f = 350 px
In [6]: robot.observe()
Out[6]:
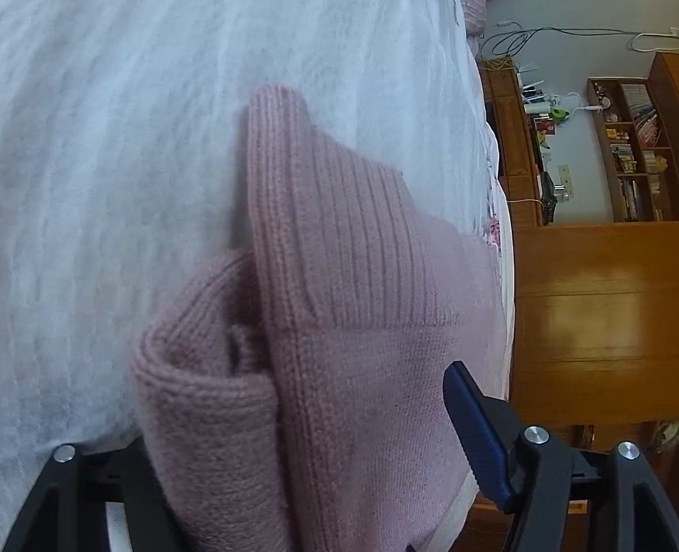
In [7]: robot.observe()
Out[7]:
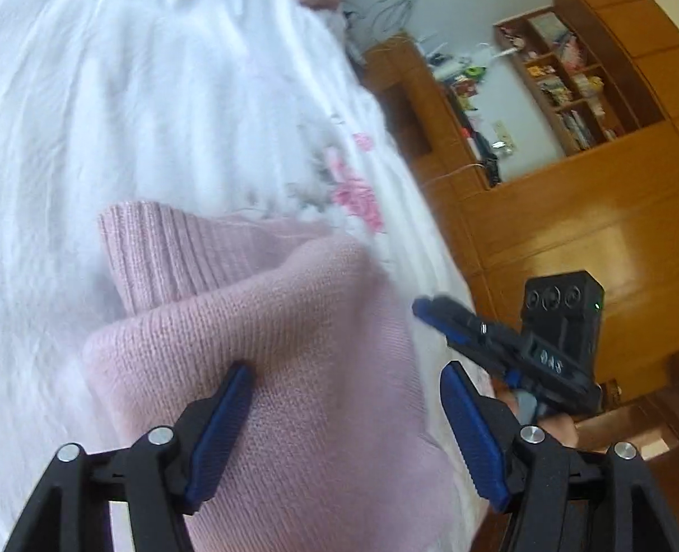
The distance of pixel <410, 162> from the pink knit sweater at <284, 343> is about 191.0 centimeters.
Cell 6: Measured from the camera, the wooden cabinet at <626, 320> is 140.5 centimeters away.
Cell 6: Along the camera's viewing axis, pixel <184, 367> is 6.4 centimeters out.
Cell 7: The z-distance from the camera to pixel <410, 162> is 186.9 centimeters.
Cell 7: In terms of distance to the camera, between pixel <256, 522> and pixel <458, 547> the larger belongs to pixel <458, 547>.
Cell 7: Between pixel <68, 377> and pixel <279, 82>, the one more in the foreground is pixel <68, 377>.
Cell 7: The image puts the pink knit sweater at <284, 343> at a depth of 13.4 centimeters.
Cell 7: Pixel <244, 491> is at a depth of 10.4 centimeters.
